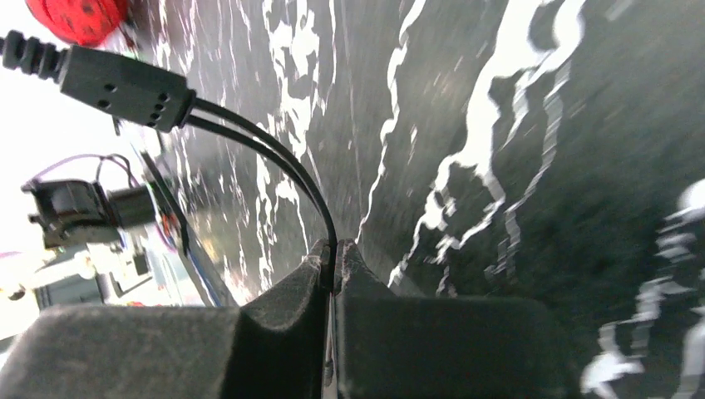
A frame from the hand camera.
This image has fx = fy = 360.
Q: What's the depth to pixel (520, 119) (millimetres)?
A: 95 millimetres
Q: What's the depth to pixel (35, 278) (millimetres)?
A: 1267 millimetres
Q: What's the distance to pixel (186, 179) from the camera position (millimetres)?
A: 397 millimetres
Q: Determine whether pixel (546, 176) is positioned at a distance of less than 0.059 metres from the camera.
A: No
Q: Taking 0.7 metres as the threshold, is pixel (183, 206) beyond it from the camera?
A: No
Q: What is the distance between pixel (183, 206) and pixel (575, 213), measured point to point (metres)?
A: 0.443 metres
